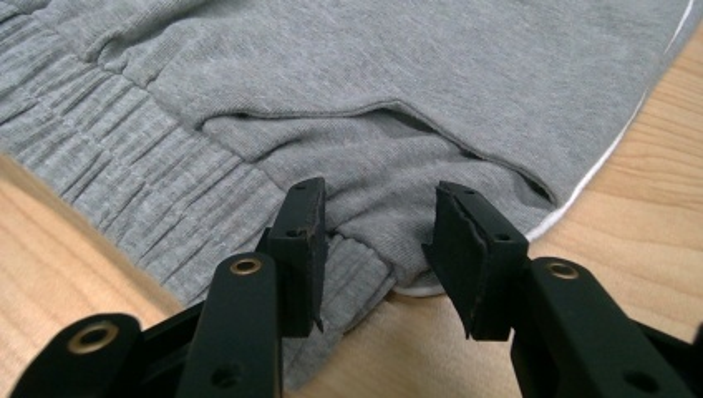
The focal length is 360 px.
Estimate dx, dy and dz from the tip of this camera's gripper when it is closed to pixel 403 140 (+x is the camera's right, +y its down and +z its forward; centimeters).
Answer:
(0.8, -2.5, 0.2)

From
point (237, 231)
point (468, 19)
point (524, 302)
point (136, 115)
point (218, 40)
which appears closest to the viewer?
point (524, 302)

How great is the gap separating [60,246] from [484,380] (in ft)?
0.428

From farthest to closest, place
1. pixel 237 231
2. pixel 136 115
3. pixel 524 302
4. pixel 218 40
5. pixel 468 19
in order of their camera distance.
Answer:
pixel 468 19, pixel 218 40, pixel 136 115, pixel 237 231, pixel 524 302

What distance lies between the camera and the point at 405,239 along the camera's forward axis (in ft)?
0.309

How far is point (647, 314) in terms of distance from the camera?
109 millimetres

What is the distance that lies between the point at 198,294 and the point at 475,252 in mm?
66

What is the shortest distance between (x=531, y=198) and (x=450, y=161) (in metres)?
0.026

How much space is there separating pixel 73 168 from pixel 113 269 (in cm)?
3.1

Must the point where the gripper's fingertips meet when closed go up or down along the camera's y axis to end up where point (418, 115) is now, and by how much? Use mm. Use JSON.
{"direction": "up", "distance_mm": 34}

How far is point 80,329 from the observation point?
0.183ft

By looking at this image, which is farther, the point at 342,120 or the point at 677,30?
the point at 677,30

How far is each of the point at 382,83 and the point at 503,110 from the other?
44 millimetres

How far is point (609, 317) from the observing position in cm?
5.6

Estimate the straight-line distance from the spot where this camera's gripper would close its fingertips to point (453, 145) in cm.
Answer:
3.4

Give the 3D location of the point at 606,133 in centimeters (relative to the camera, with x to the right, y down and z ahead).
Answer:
(8.6, -2.2, 12.0)

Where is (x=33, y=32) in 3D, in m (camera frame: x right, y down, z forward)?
(-0.121, -0.063, 0.136)

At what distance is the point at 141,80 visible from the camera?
0.128 metres

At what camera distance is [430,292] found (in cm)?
9.3

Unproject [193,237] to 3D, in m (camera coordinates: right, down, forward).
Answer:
(-0.041, 0.010, 0.094)

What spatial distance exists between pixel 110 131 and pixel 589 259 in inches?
6.25

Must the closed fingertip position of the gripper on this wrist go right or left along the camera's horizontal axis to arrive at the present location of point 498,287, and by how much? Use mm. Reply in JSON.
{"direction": "right", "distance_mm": 20}

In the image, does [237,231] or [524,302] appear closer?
[524,302]

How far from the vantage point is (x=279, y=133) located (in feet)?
0.370

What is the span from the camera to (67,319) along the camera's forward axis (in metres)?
0.100

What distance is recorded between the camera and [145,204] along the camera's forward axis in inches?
3.86
